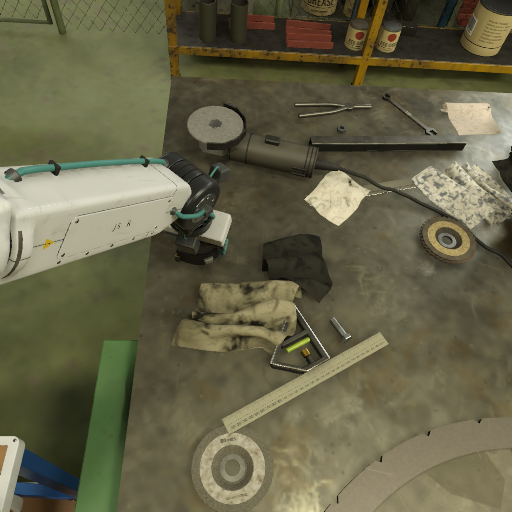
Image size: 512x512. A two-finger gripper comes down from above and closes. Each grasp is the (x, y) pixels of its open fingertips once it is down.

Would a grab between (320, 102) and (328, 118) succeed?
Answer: Yes

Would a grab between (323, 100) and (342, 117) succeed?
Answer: Yes

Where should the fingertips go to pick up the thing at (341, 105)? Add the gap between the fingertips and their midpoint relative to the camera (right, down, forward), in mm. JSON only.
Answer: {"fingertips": [[324, 99], [337, 120]], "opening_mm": 77, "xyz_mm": [180, -352, 1089]}

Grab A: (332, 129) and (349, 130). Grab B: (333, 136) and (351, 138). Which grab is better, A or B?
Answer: A

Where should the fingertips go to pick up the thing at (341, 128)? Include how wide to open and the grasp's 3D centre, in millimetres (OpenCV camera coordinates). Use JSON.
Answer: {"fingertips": [[331, 127], [350, 132]], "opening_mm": 47, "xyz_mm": [197, -292, 1052]}

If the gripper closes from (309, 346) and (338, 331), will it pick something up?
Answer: No

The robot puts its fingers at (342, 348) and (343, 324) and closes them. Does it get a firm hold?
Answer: No

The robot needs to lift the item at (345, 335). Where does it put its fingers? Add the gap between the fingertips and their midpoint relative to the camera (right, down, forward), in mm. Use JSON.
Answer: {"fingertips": [[330, 334], [347, 325]], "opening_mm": 35, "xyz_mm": [141, 125, 769]}

